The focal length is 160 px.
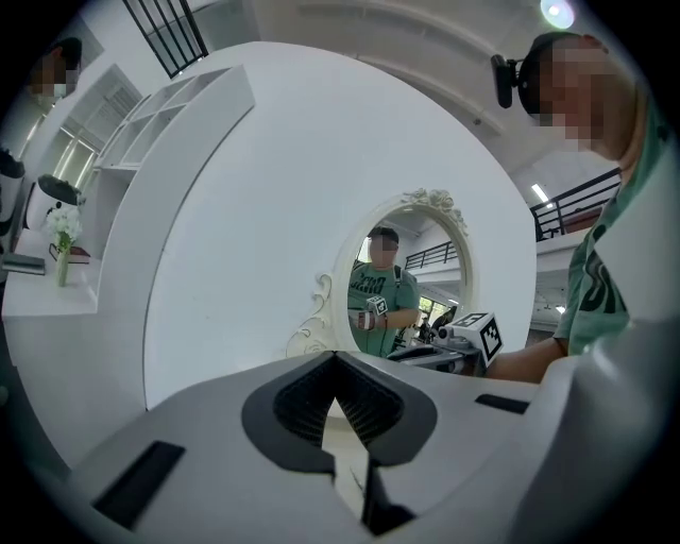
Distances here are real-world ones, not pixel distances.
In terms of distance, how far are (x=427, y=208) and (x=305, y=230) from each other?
0.410 m

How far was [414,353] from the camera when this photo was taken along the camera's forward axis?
23.9cm

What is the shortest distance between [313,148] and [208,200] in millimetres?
462

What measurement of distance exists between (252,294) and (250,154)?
0.564 meters

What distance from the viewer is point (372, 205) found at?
0.503m

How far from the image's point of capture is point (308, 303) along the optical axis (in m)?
0.470

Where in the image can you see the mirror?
(408, 276)

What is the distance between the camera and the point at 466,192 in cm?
53.6

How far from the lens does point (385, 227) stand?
0.509 meters

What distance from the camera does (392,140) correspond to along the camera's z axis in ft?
1.776

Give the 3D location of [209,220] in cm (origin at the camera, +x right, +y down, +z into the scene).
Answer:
(-48.5, -19.4, 49.3)

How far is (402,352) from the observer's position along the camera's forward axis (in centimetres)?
24.6

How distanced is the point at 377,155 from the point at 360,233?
1.138 feet

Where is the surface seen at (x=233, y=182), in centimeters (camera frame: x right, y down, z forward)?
(-41.0, -34.8, 50.8)

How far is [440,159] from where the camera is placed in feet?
1.790
